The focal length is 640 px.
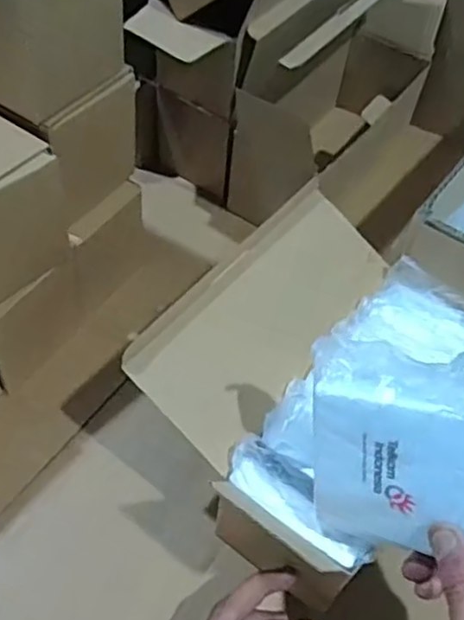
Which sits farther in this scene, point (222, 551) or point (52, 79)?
point (222, 551)

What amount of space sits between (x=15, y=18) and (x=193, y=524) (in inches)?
13.94

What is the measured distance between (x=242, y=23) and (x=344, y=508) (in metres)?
0.38

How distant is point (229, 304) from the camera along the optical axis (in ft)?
1.57

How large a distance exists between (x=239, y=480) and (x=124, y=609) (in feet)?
0.43

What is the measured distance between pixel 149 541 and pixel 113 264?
0.23 meters

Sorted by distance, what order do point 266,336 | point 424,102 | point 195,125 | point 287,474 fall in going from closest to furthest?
1. point 287,474
2. point 266,336
3. point 195,125
4. point 424,102

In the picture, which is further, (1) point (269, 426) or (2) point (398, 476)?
(1) point (269, 426)

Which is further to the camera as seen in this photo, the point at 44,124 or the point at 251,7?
the point at 251,7

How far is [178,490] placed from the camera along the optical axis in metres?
0.47

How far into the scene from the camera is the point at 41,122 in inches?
16.75

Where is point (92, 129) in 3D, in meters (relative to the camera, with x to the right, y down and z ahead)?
(-0.110, -0.141, 0.499)

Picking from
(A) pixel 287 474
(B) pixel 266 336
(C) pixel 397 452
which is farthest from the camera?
(B) pixel 266 336

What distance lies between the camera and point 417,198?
0.70 meters

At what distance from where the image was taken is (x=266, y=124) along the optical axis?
1.856 feet

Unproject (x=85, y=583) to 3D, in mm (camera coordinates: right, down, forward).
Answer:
(-102, 189, 428)

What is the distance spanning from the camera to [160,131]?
680 mm

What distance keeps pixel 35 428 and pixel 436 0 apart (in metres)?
0.56

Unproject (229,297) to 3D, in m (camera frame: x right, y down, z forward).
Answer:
(-0.003, -0.009, 0.477)

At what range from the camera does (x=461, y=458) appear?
0.30 metres

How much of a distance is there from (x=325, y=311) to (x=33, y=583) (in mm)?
286

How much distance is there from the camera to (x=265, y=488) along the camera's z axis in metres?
0.38

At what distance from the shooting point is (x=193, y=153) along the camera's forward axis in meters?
0.66
